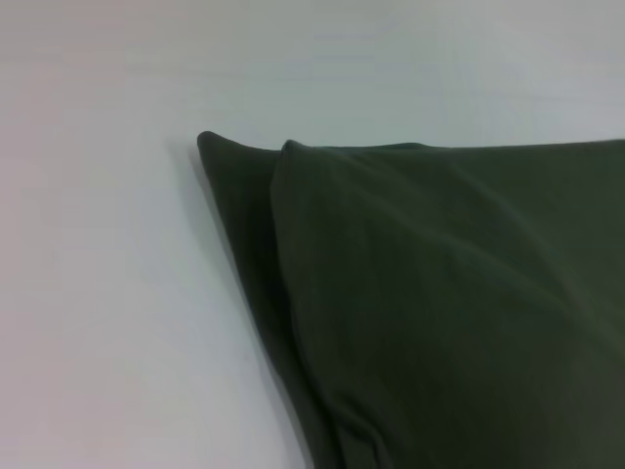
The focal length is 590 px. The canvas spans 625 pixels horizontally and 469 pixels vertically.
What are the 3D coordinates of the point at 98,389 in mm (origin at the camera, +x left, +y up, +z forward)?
(71, -51, 204)

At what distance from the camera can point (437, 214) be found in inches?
12.44

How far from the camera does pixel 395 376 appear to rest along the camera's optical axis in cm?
23.9

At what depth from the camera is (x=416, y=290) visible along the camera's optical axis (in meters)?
0.267

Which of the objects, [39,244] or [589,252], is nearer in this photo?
[39,244]

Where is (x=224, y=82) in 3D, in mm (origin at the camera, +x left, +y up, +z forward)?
(47, 89, 341)

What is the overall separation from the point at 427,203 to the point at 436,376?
10.8cm

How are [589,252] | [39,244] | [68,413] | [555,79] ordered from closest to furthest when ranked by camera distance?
1. [68,413]
2. [39,244]
3. [589,252]
4. [555,79]

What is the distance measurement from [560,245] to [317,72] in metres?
0.180

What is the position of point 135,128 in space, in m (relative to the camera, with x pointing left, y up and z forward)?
(0.084, 0.054, 0.294)

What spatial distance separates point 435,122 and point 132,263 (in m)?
0.230

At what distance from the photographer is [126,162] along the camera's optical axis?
10.89 inches

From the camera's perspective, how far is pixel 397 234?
28.9 cm

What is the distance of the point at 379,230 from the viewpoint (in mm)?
287

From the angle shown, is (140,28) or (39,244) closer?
(39,244)

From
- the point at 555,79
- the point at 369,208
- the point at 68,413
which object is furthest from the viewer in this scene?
the point at 555,79

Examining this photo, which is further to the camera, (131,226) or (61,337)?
(131,226)

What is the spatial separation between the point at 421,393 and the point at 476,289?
6.5 centimetres

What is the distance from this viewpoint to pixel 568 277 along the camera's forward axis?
31.6cm

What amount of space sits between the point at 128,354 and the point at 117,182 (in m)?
0.087

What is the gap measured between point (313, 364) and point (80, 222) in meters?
0.112

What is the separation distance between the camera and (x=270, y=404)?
22.2cm

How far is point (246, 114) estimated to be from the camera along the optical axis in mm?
329
